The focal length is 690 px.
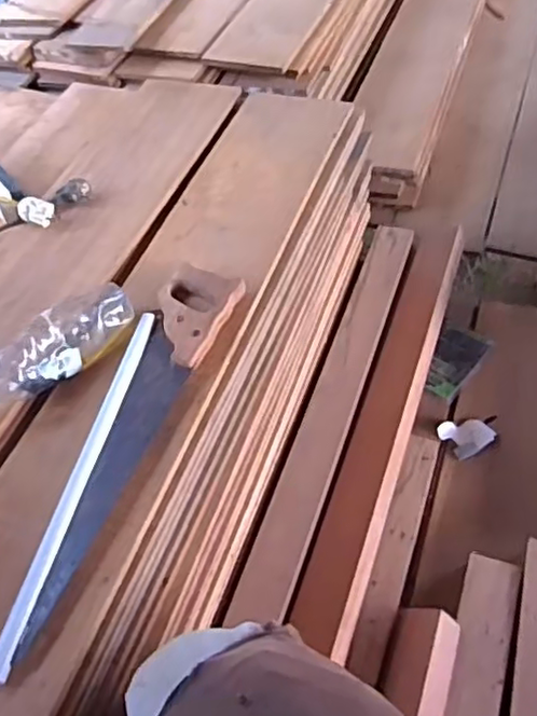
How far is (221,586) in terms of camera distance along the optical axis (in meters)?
0.88

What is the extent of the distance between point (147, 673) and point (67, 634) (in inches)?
3.79

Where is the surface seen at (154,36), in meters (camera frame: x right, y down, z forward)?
(-0.246, -0.695, 1.466)

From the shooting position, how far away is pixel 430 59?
5.412ft

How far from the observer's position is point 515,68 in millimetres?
1812

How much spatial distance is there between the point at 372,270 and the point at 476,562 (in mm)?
533

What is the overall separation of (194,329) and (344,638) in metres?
0.43

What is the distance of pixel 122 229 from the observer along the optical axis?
38.67 inches

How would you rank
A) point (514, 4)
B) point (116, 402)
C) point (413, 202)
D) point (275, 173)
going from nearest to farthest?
point (116, 402) → point (275, 173) → point (413, 202) → point (514, 4)

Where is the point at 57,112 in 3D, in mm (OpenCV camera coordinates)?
(-399, -464, 1284)

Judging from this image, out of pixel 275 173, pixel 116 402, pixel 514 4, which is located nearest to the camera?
pixel 116 402

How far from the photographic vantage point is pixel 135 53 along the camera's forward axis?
145.3 cm

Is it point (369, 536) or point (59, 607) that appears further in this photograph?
point (369, 536)

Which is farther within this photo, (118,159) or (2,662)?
(118,159)

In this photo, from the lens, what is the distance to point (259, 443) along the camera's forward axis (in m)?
0.92

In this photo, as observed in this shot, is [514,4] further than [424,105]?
Yes

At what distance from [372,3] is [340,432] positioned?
1217 mm

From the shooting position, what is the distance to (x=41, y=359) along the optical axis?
2.635 ft

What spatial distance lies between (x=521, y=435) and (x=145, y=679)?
2.440ft

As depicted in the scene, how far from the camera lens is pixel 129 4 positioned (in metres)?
1.55

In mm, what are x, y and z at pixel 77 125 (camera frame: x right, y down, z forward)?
(-348, -422, 1235)

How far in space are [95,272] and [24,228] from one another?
16.1 centimetres

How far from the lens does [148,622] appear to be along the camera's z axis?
2.333 ft
